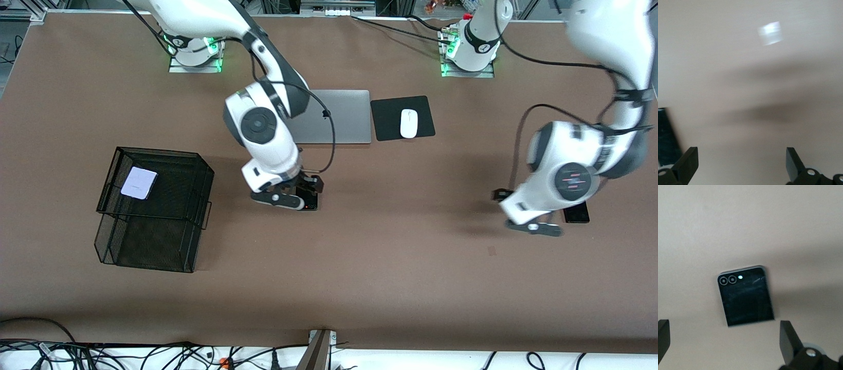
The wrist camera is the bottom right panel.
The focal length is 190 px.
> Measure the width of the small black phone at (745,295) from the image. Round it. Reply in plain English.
Looks like 3 inches.
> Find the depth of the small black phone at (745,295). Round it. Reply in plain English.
11 inches from the camera.
